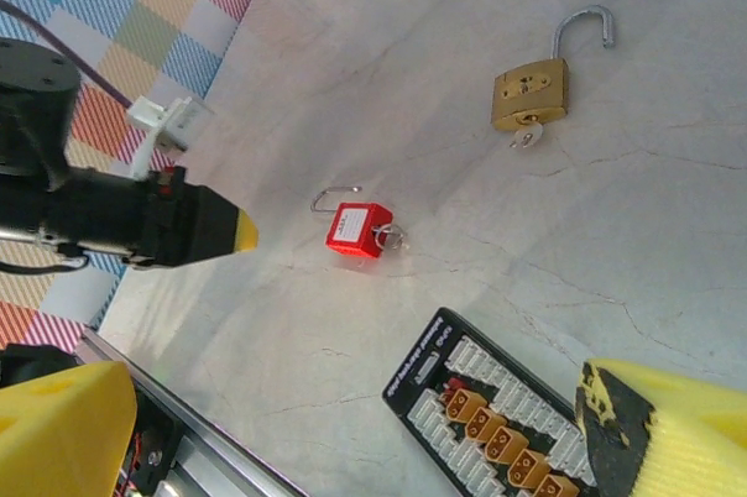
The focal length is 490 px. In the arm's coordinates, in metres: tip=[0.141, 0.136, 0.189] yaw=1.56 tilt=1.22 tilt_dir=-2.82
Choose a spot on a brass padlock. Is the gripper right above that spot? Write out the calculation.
Brass padlock: pixel (531, 92)
Spot straight below the gripper: (644, 478)
Error right in the picture ≈ 0.012 m, ignoring height (the point only appears left of the landing spot because of the viewpoint)
Error up in the picture ≈ 0.215 m
Picture right, in the arm's axes = (cos(yaw), sin(yaw)) = (cos(1.56), sin(1.56)) = (0.011, 1.000)
Picture up, in the arm's axes = (-sin(yaw), cos(yaw)) = (-1.000, 0.011)
Move = error right × picture right + error up × picture up = 0.012 × (0.011, 1.000) + 0.215 × (-1.000, 0.011) = (-0.215, 0.014) m
Target = tip + move = (0.141, 0.136) + (-0.215, 0.014) = (-0.074, 0.150) m
Distance to move = √((-0.215)² + 0.014²) = 0.215 m
Lined up (within 0.02 m)? 0.215 ≥ 0.02, so no
